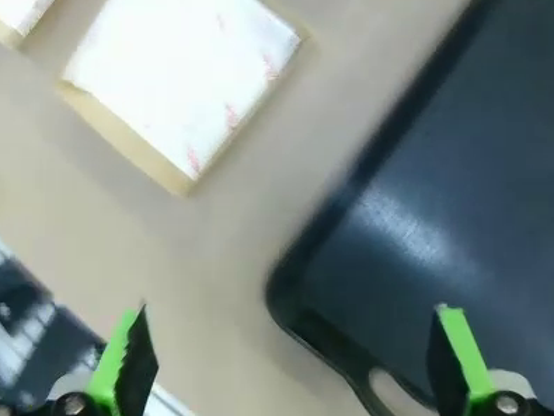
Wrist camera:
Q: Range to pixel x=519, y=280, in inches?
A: It's roughly 13.3 inches from the lens.
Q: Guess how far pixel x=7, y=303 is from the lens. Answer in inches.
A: Maybe 21.4 inches.
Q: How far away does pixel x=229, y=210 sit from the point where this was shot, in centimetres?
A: The depth is 36.6 centimetres.
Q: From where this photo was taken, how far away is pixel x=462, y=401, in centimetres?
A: Around 10.2 centimetres.
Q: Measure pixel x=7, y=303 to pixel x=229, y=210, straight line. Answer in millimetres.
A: It comes to 357 millimetres.
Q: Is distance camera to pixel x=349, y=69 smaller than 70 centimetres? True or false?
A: True
